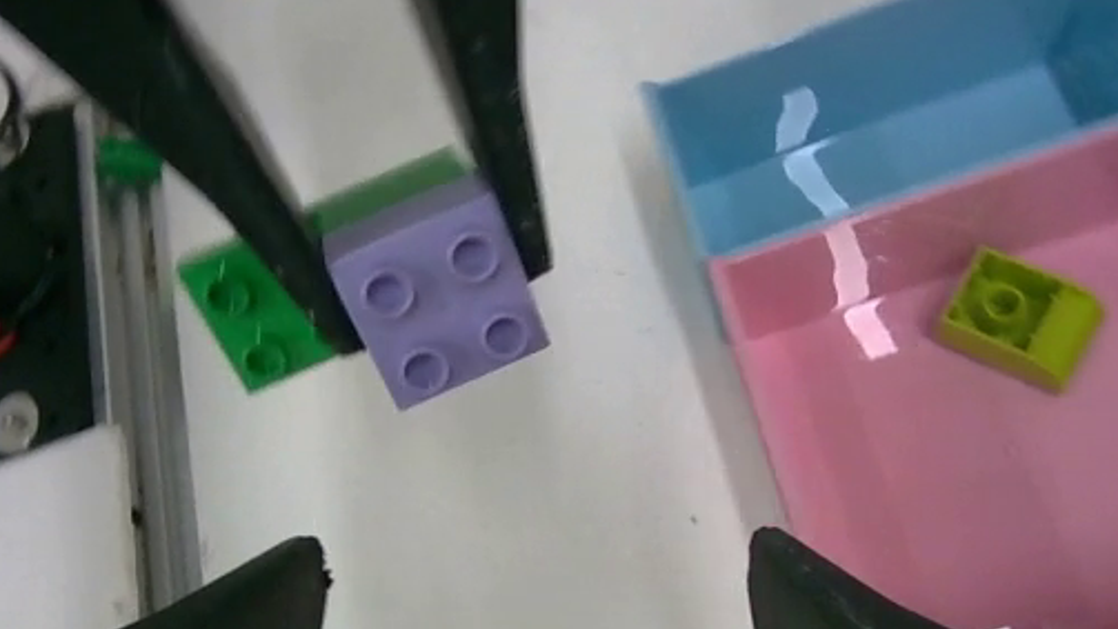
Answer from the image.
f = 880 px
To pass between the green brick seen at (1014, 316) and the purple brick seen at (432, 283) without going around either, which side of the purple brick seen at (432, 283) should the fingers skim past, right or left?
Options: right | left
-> right
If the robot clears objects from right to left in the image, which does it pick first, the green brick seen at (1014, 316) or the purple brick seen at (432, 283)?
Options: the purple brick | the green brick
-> the green brick
